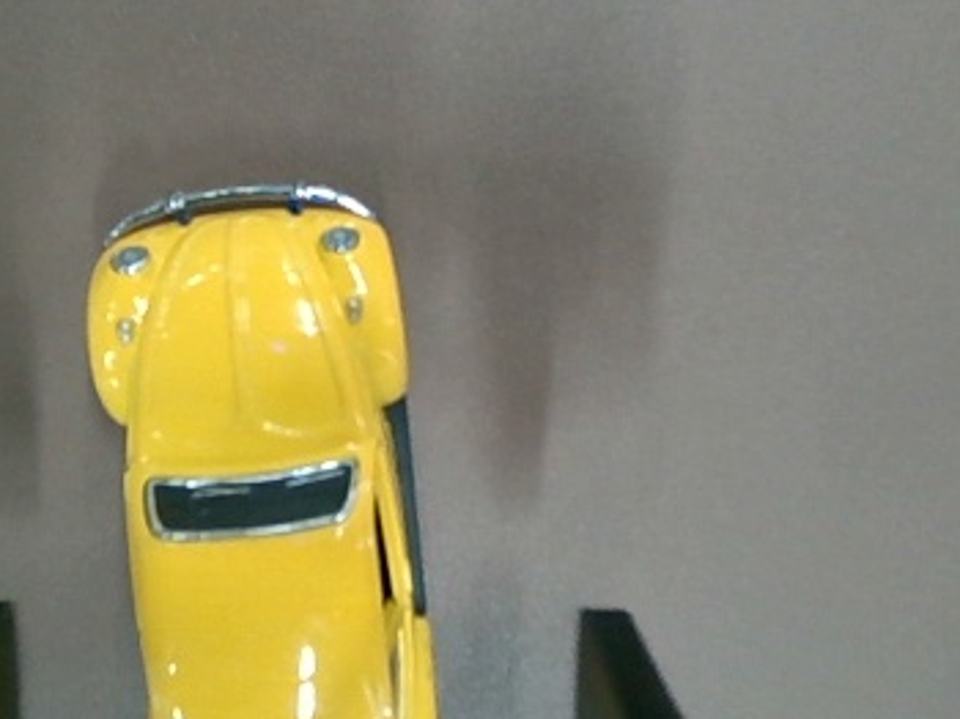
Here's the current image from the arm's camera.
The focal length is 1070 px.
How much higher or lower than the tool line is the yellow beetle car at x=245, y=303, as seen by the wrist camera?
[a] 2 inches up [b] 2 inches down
a
